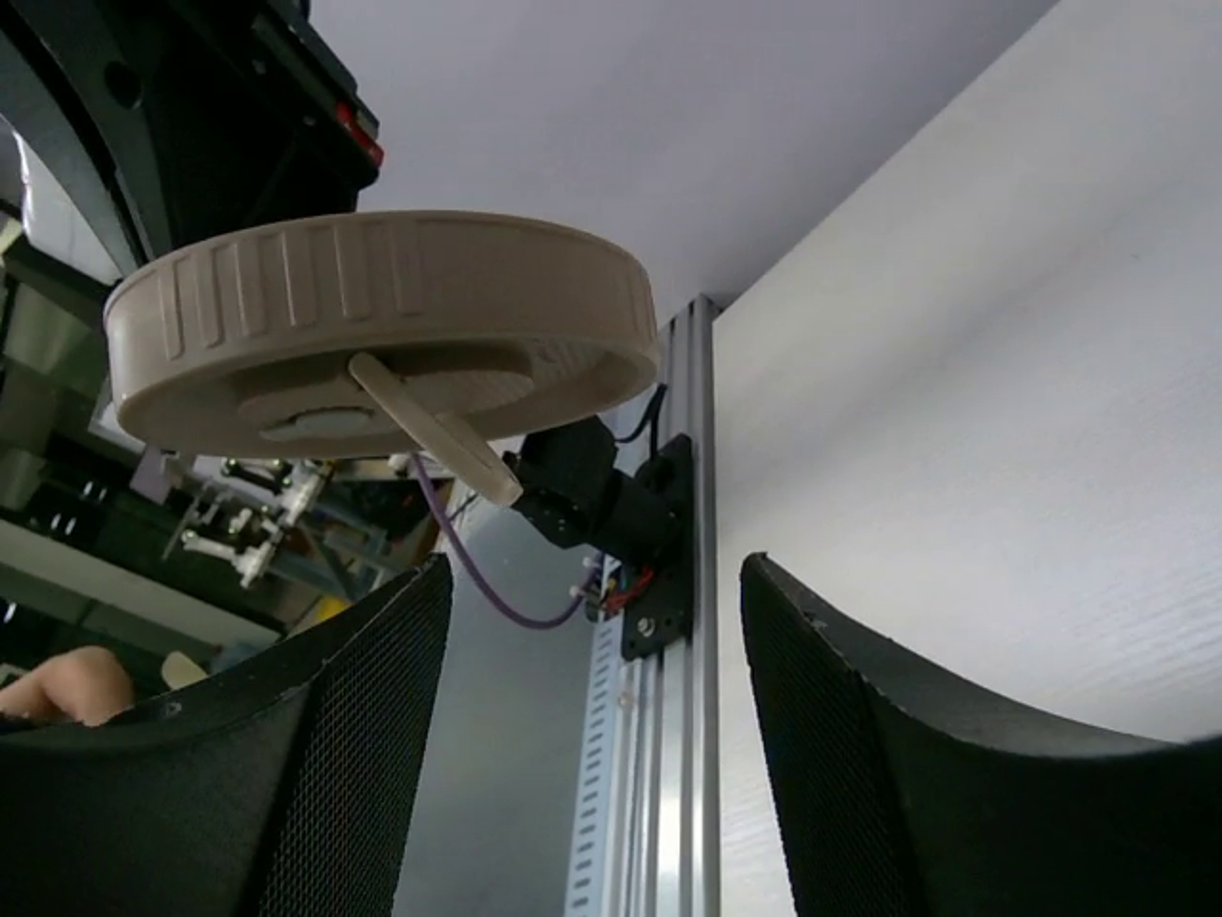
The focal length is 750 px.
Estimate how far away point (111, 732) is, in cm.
6.5
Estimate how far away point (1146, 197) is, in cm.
37.3
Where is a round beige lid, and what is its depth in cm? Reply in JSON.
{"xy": [516, 325], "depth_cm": 12.1}
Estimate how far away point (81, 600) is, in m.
4.387
